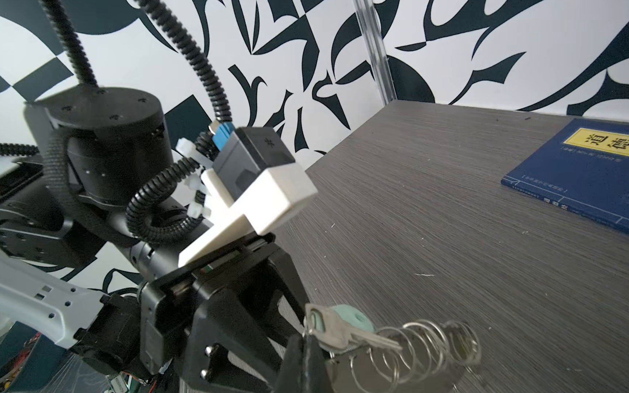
So how far away from us is point (126, 74) in this picture (mm)? Tell me briefly. Answer: Depth: 519mm.
So how far away from us is point (496, 241) in this picture (mm)? Tell me briefly. Answer: Depth: 314mm.
So how far away from us is point (594, 125) in this picture (mm)? Tell me briefly. Answer: Depth: 350mm.
So how far away from us is point (36, 350) in this picture (mm)? Tell me briefly. Answer: Depth: 512mm.
